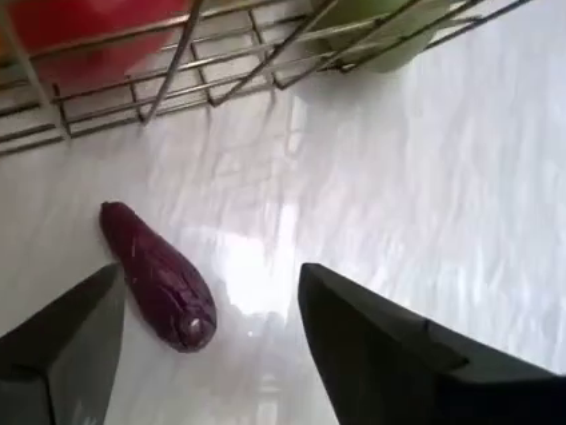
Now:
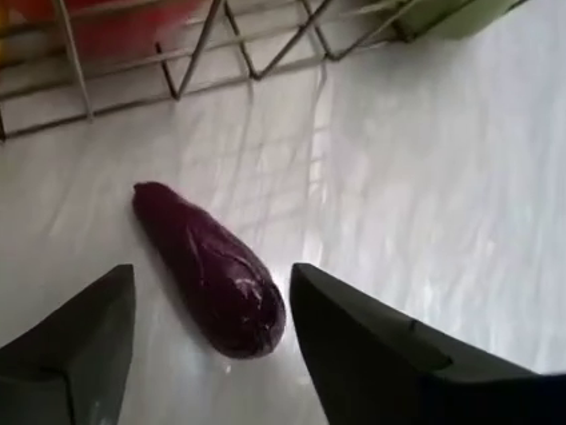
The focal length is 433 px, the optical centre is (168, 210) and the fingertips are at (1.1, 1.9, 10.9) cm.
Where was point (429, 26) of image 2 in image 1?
[362, 60]
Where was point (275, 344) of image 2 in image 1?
[208, 340]
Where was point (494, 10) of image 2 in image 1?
[415, 49]
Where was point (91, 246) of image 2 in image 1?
[67, 256]
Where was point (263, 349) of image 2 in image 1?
[197, 345]
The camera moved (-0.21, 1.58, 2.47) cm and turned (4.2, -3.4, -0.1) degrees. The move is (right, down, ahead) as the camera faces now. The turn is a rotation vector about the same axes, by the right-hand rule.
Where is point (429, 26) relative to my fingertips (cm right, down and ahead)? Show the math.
Match in image 1: (362, 60)
Lens distortion: small
Corrected for the turn = (362, 60) rotated by (-4.2, 3.4, 0.1) degrees = (389, 91)
Shift in y = 91 - 26 = 65 px
Pixels from centre = 91 - 210 = -119 px
Depth = (focal length × move down - pixels from centre × move ahead) / shift = (433 × 1.58 - (-119) × 2.47) / 65 = (684.14 - (-293.93)) / 65 = 978.07 / 65 = 15.0 cm
Right of the camera ≈ 9.2 cm
Down from the camera ≈ -6.5 cm
Offset = (right, down, depth) - fingertips = (9.2, -6.5, 15.0) - (1.1, 1.9, 10.9) = (8.1, -8.4, 4.1) cm
Between the fingers? no
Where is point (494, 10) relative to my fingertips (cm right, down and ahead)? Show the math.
Match in image 1: (415, 49)
Lens distortion: small
Corrected for the turn = (415, 49) rotated by (-4.2, 3.4, 0.1) degrees = (444, 80)
Shift in y = 80 - 10 = 70 px
Pixels from centre = 80 - 210 = -130 px
Depth = (focal length × move down - pixels from centre × move ahead) / shift = (433 × 1.58 - (-130) × 2.47) / 70 = (684.14 - (-321.1)) / 70 = 1005.24 / 70 = 14.4 cm
Right of the camera ≈ 11.0 cm
Down from the camera ≈ -6.7 cm
Offset = (right, down, depth) - fingertips = (11.0, -6.7, 14.4) - (1.1, 1.9, 10.9) = (9.9, -8.6, 3.5) cm
Between the fingers? no
